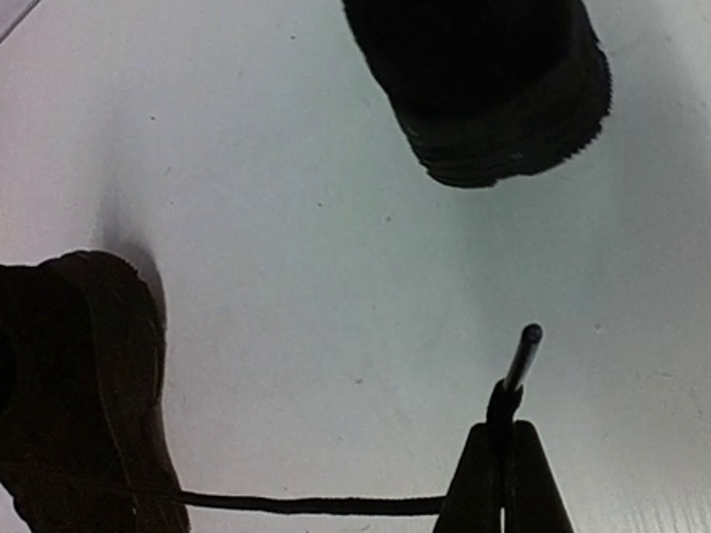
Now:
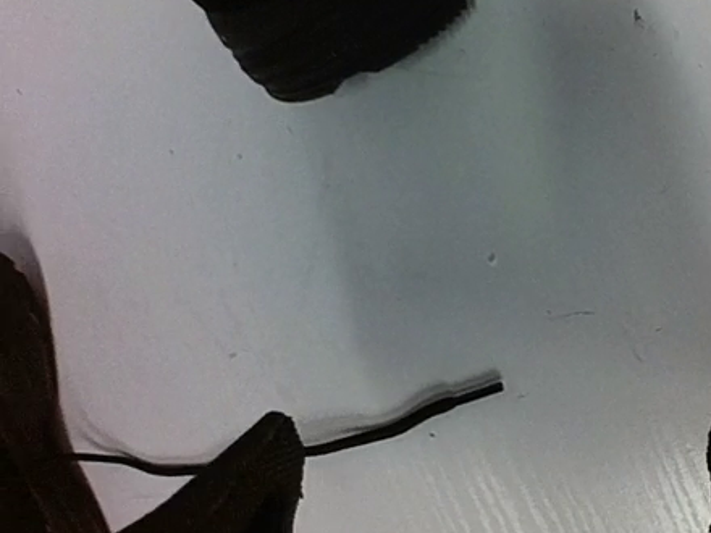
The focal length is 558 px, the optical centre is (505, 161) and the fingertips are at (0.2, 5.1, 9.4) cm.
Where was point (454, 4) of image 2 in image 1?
[593, 128]
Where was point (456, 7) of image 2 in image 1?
[593, 131]
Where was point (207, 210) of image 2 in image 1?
[352, 258]
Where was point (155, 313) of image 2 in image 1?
[285, 337]
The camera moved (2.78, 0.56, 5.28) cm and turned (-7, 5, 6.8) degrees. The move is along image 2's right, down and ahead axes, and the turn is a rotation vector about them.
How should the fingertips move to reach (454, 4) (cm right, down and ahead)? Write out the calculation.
Match in image 1: (593, 128)
Lens distortion: small
With the camera's turn undone = (593, 128) rotated by (7, -5, -6.8) degrees = (536, 52)
Parallax in x = 536 − 454 = 82 px
Pixels from centre = 536 − 505 = 31 px
Depth = (focal length × move right − pixels from centre × move ahead) / parallax = (558 × 2.78 − 31 × 5.28) / 82 = (1551.24 − 163.68) / 82 = 1387.56 / 82 = 16.9 cm
Right of the camera = (x − centre x) × depth / focal length = (454 − 505) × 16.9 / 558 = -1.5 cm
Down from the camera = (y − centre y) × depth / focal length = (4 − 161) × 16.9 / 558 = -4.8 cm
From the fingertips = (right, down, depth) − fingertips = (-1.5, -4.8, 16.9) − (0.2, 5.1, 9.4) = (-1.7, -9.9, 7.5) cm
Is that point where the fingertips would close? no
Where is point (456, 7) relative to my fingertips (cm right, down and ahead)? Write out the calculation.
Match in image 1: (593, 131)
Lens distortion: small
With the camera's turn undone = (593, 131) rotated by (7, -5, -6.8) degrees = (536, 55)
Parallax in x = 536 − 456 = 80 px
Pixels from centre = 536 − 505 = 31 px
Depth = (focal length × move right − pixels from centre × move ahead) / parallax = (558 × 2.78 − 31 × 5.28) / 80 = (1551.24 − 163.68) / 80 = 1387.56 / 80 = 17.3 cm
Right of the camera = (x − centre x) × depth / focal length = (456 − 505) × 17.3 / 558 = -1.5 cm
Down from the camera = (y − centre y) × depth / focal length = (7 − 161) × 17.3 / 558 = -4.8 cm
From the fingertips = (right, down, depth) − fingertips = (-1.5, -4.8, 17.3) − (0.2, 5.1, 9.4) = (-1.7, -9.9, 7.9) cm
Is that point where the fingertips would close? no
